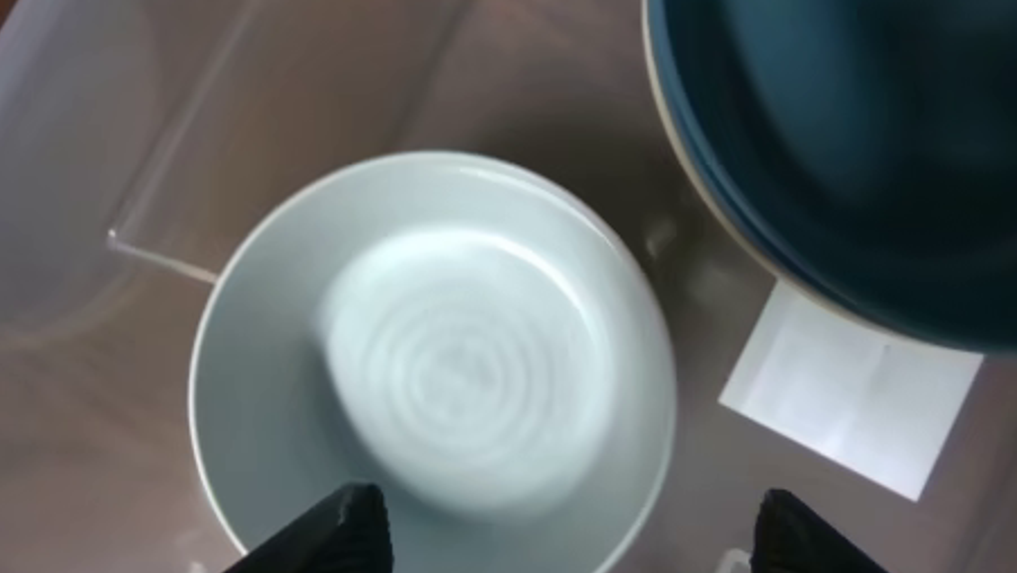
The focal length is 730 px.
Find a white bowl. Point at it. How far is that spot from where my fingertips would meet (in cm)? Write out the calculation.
Where the fingertips would meet: pixel (560, 548), depth ≈ 9.5 cm
White bowl: pixel (436, 357), depth ≈ 22.7 cm
Forward = object depth - fingertip depth = 22.7 - 9.5 = 13.2 cm
Right of the fingertips ≈ -3.9 cm
Down from the fingertips ≈ -1.1 cm
Total distance = sqrt(forward^2 + right^2 + down^2) = sqrt(13.2^2 + (-3.9)^2 + (-1.1)^2) = 13.8 cm
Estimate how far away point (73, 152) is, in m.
0.263
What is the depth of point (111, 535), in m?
0.252
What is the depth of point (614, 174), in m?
0.252
